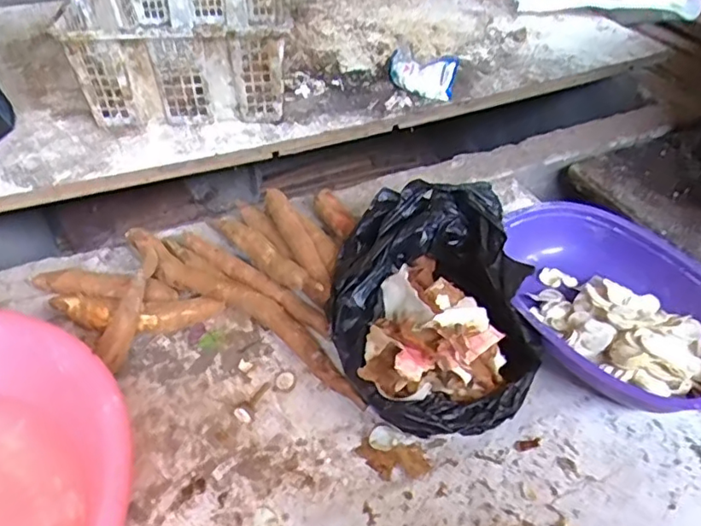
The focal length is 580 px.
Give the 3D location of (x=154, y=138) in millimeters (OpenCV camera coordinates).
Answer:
(-306, -195, 913)

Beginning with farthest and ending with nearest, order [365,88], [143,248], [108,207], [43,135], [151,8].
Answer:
1. [108,207]
2. [151,8]
3. [365,88]
4. [43,135]
5. [143,248]

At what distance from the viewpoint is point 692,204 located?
2.606ft

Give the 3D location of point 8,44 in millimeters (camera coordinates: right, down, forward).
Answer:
(-683, -436, 1164)

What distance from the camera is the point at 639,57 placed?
1.105 metres

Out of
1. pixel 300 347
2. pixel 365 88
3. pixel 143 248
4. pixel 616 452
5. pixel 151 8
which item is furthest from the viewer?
pixel 151 8

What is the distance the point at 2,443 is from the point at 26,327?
0.120 metres

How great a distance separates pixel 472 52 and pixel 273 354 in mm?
784

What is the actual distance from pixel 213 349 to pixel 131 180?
32.4 centimetres

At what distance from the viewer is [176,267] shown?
0.702 m

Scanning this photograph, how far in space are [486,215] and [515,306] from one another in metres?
0.115

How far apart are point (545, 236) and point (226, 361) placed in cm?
42.1

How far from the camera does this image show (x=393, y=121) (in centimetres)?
97.5

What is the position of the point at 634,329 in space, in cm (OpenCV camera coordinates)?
(29.6, 6.9, 60.6)

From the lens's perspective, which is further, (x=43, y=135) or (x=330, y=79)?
(x=330, y=79)

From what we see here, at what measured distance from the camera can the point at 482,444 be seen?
0.571 metres

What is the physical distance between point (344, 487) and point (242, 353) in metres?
0.200

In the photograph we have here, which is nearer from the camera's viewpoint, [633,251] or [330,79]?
[633,251]

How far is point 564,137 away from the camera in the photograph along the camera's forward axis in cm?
92.4

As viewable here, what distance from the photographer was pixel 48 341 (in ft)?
1.734

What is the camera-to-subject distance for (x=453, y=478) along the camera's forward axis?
0.546 m

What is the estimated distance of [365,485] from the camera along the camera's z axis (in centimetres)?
54.6
